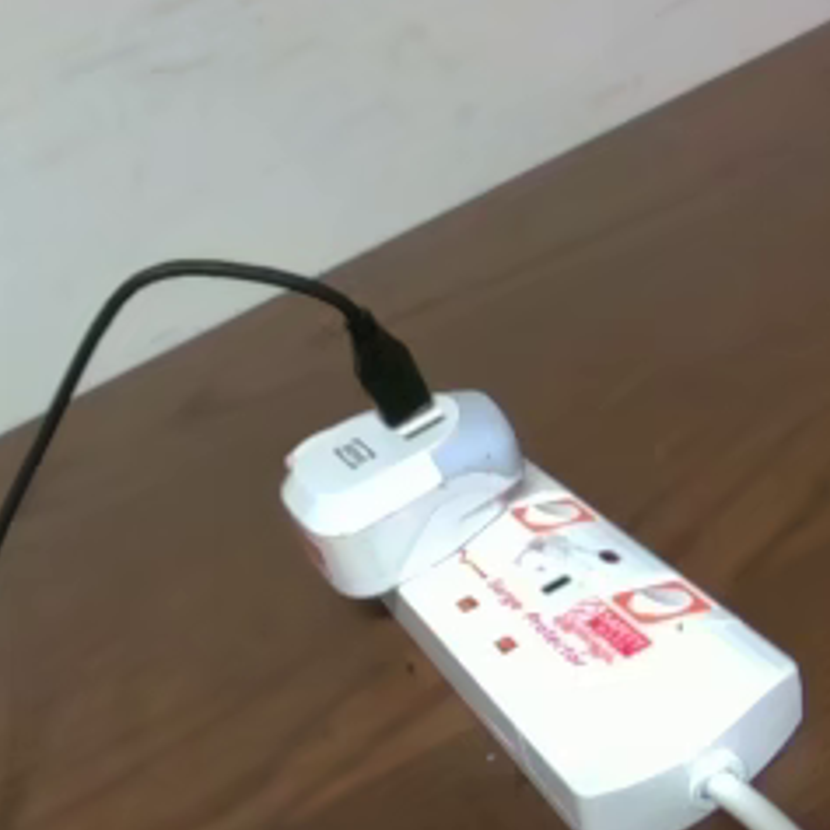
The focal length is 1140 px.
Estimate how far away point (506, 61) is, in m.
0.590
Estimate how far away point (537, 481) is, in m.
0.348
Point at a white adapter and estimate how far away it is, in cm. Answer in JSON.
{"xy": [397, 488], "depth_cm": 32.0}
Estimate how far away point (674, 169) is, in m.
0.536
